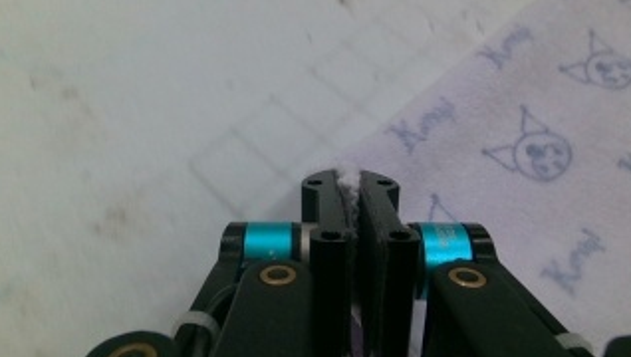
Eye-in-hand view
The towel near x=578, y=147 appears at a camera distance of 15.2 cm.
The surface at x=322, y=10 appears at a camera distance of 18.0 cm.
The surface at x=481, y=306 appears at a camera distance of 6.5 cm.
